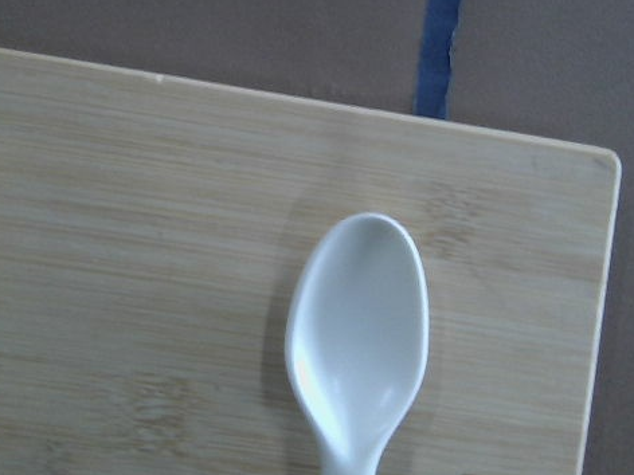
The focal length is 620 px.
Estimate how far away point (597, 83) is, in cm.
17.5
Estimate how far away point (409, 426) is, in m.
0.155
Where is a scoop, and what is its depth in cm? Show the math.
Pixel: (359, 313)
Endpoints: (286, 362), (426, 362)
Span in pixels = 426 - 286 = 140 px
Actual span ≈ 3.3 cm
Depth = focal length · actual span / span in pixels = 620 · 3.3 / 140 = 14.6 cm
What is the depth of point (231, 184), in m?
0.156
